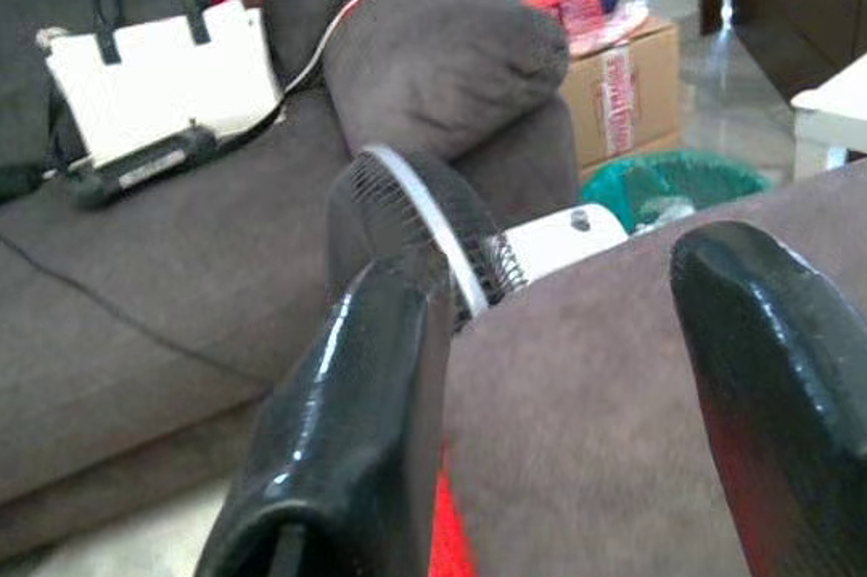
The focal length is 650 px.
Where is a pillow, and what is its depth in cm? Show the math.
Location: (441, 57)
Edges: (340, 119), (523, 5)
Size in pixels = sqrt((523 - 340)^2 + (119 - 5)^2) = 216 px
True size: about 24.4 cm
Depth = focal length * true size / size in pixels = 650 * 24.4 / 216 = 73.4 cm
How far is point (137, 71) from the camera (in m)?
0.883
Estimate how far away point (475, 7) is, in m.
0.701
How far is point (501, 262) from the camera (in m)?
0.477
